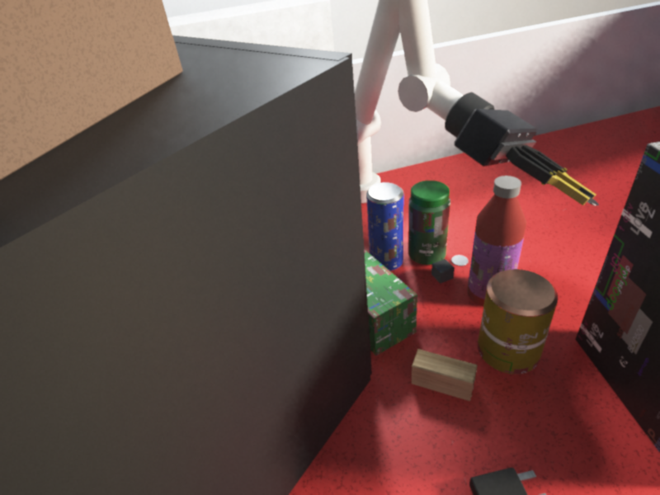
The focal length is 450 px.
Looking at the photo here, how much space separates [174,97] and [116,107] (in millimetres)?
35

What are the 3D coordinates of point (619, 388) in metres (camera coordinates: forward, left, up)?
(0.504, -0.323, -0.158)

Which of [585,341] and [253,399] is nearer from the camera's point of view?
[253,399]

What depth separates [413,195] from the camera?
25.49 inches

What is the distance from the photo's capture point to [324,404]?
467mm

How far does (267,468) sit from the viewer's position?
0.406m

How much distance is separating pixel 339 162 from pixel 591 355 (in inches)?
16.35

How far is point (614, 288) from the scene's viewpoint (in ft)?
1.590

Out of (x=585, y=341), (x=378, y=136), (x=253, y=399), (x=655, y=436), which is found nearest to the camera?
(x=253, y=399)

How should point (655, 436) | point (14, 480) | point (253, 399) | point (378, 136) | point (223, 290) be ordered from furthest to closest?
point (378, 136) > point (655, 436) > point (253, 399) > point (223, 290) > point (14, 480)

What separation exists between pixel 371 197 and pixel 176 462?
42.9 centimetres

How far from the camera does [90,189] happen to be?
203mm

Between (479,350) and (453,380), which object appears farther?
(479,350)

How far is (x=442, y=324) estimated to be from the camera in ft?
2.020

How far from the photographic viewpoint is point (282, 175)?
29.9 centimetres

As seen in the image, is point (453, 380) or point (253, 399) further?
point (453, 380)

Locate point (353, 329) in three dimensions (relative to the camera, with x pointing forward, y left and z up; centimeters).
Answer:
(46.9, -2.4, -8.5)

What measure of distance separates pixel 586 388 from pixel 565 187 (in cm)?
24.8

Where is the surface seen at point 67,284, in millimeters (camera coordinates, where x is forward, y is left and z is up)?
(200, 116, -16)

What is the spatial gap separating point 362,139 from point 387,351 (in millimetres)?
380

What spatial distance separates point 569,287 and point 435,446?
32.1 cm

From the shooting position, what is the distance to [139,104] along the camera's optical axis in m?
0.286

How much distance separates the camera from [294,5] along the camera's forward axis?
87.60 inches
